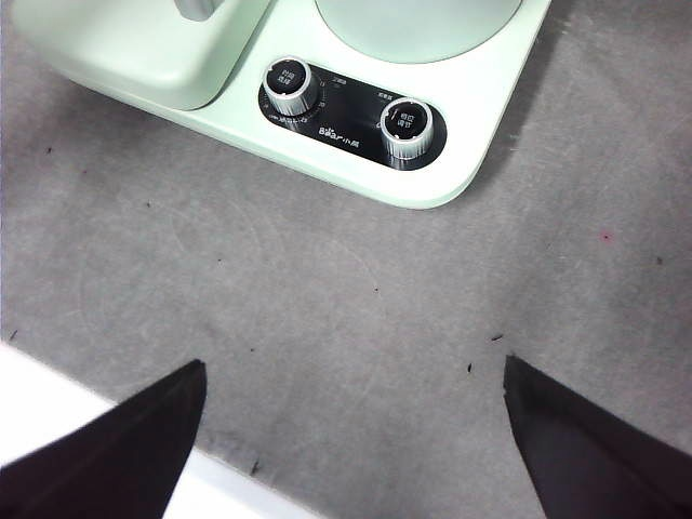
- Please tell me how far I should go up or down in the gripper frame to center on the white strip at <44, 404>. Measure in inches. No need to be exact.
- down: 6 inches
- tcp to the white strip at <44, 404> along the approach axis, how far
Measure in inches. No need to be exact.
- 8 inches
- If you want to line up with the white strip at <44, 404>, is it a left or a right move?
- left
